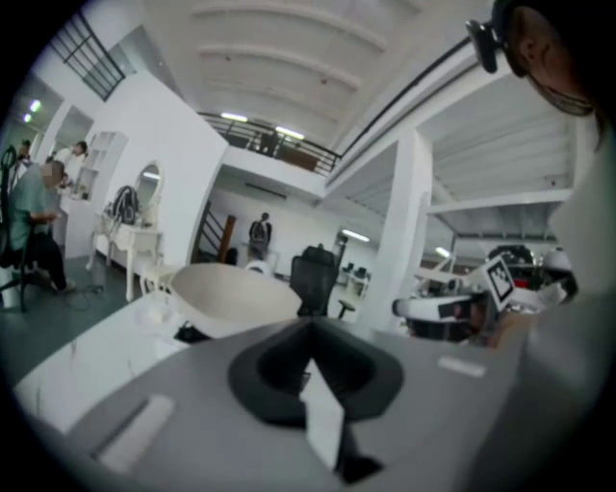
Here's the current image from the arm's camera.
Camera distance of the spot at x=307, y=157? Answer: About 3.29m.
Estimate depth: the spot at x=193, y=206. Answer: About 1.38m from the camera.
What distance is the spot at x=319, y=123 from the camera at? Answer: 4.74m or so.
What's the distance from my viewpoint to the spot at x=276, y=196? Answer: Around 4.08m.
How far are the spot at x=276, y=196 and the spot at x=312, y=263 from each other? Answer: About 3.25m, straight-line.
Between the spot at x=317, y=116 and the spot at x=435, y=203, which is nearer the lens? Answer: the spot at x=435, y=203
Say whether the spot at x=312, y=263 is located less than 0.6m from the camera that shot this. Return a boolean. Answer: False
